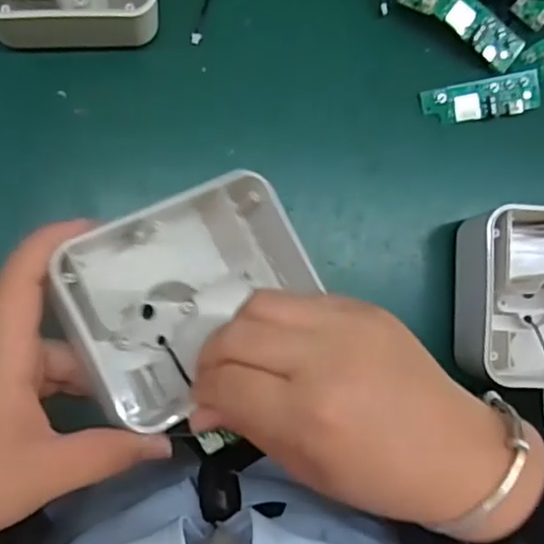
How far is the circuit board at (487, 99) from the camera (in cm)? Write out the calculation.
Opposite edges: (421, 112), (540, 88)
Actual size ≈ 7.5 cm
Size in the image = √((540 - 421)² + (112 - 88)²) = 121 px
Focal length ≈ 630 px
Distance from the camera = focal length · actual size / size in the image = 630 · 7.5 / 121 = 39.0 cm
